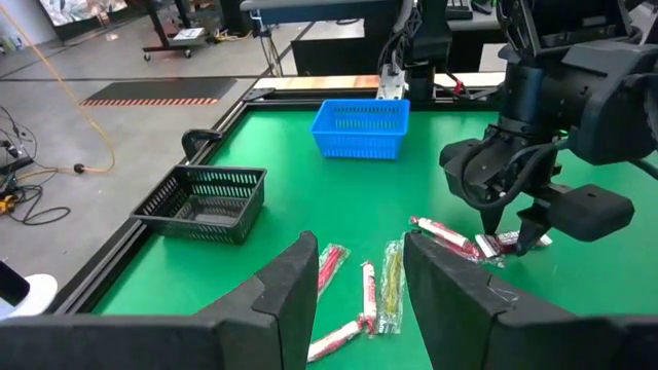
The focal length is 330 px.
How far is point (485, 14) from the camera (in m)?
0.852
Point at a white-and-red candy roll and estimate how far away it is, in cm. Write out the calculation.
Position in the image: (368, 268)
Opposite edges: (369, 261), (370, 334)
Size in the image = sqrt((370 - 369)^2 + (334 - 261)^2) = 73 px
Physical size ≈ 8.1 cm
Distance = focal length * physical size / size in the image = 330 * 8.1 / 73 = 36.6 cm
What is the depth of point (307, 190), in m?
0.505
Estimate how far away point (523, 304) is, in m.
0.061
